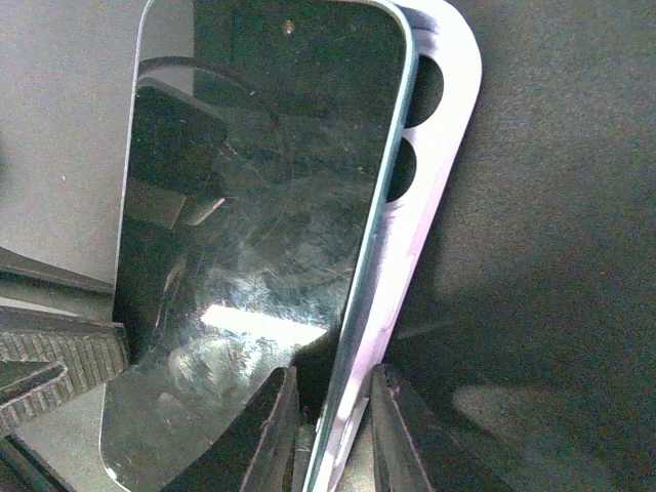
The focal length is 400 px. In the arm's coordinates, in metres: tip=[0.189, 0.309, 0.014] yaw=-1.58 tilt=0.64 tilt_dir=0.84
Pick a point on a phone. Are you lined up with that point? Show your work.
Phone: at (272, 101)
Spot straight below the gripper: (335, 386)
Offset right in the image ≈ -0.016 m
Offset up in the image ≈ 0.069 m
Image right, in the arm's axes = (cos(yaw), sin(yaw)) = (cos(-1.58), sin(-1.58)) = (-0.009, -1.000)
Image up, in the arm's axes = (-sin(yaw), cos(yaw)) = (1.000, -0.009)
Move = offset right · image right + offset up · image up = -0.016 · (-0.009, -1.000) + 0.069 · (1.000, -0.009) = (0.069, 0.015) m
Goal = tip + move = (0.189, 0.309) + (0.069, 0.015) = (0.258, 0.324) m
Length of the move = √(0.069² + 0.015²) = 0.071 m
Lined up (within 0.02 m)? 0.071 ≥ 0.02, so no
